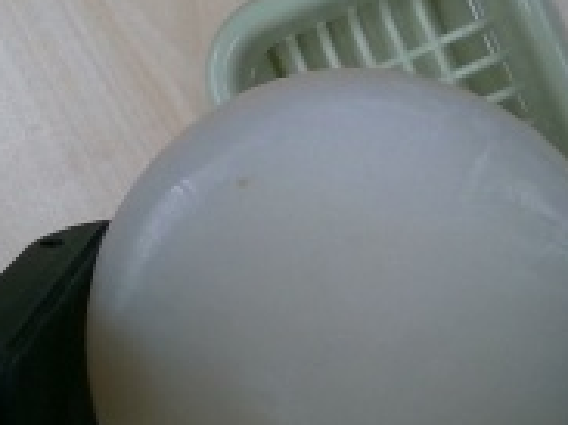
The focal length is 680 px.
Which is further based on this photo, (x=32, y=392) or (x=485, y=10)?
(x=485, y=10)

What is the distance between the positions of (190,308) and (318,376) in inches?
0.62

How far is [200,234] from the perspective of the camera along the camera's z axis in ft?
0.237

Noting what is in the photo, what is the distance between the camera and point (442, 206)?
71 millimetres

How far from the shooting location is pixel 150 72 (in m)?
0.198

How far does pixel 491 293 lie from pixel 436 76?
12.2 centimetres

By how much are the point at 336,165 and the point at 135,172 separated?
0.456 ft

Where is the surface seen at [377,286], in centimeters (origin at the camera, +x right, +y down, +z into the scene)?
(1.0, 0.8, 7.2)

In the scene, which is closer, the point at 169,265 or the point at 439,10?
the point at 169,265

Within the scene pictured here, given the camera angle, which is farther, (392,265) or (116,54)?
(116,54)

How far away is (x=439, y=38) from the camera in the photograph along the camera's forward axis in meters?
0.181

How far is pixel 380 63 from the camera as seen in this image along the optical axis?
0.591ft

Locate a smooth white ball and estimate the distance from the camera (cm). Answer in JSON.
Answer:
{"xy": [361, 339], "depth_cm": 7.2}

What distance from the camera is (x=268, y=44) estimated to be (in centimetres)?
17.3

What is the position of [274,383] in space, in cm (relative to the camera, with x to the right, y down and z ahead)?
(-0.1, 1.9, 7.3)

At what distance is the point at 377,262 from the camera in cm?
7.1

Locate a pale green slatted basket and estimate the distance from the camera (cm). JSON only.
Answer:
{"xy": [302, 17], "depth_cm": 16.8}

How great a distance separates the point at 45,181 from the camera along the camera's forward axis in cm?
20.2
